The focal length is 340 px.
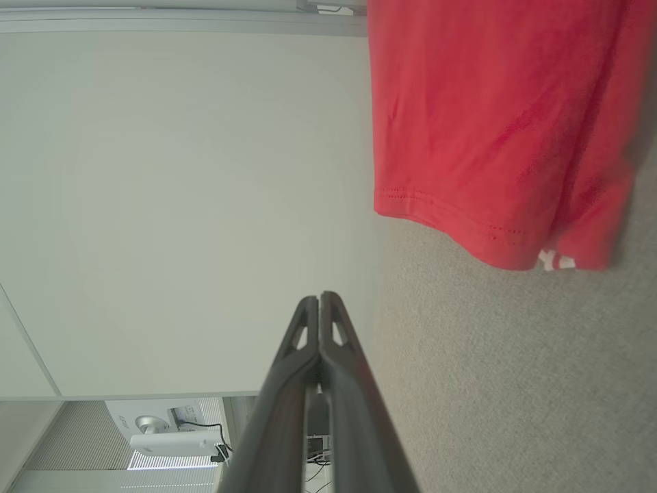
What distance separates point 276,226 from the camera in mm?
844

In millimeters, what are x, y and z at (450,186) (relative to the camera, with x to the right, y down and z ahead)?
(65, -31, 184)

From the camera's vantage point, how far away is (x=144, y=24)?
662 millimetres

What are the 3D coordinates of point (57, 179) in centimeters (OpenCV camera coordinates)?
(-61.5, -15.4, 75.1)

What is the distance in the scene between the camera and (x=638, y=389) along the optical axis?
12.2 centimetres

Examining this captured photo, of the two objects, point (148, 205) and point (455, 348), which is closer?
point (455, 348)

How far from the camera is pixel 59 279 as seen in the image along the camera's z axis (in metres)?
0.84

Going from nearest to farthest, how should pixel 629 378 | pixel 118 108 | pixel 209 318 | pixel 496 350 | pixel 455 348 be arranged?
1. pixel 629 378
2. pixel 496 350
3. pixel 455 348
4. pixel 118 108
5. pixel 209 318

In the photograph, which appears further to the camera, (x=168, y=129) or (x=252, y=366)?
(x=252, y=366)

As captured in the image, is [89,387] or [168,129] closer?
[168,129]

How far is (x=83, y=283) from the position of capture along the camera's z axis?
2.800 feet

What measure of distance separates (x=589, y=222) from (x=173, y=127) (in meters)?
0.78

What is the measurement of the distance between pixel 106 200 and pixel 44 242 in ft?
0.68

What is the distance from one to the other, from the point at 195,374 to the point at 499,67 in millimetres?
1089

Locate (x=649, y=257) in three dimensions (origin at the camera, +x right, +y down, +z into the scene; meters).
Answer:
(0.115, 0.004, 0.121)

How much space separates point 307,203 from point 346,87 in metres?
0.26

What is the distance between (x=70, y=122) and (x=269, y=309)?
62.5 cm

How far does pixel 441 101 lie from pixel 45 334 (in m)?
1.17

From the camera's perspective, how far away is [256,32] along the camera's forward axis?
0.68 meters

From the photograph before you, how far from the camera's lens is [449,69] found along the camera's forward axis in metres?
0.17

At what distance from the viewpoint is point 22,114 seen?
696mm

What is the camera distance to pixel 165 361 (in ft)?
3.20

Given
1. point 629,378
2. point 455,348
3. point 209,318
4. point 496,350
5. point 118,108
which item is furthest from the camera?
point 209,318
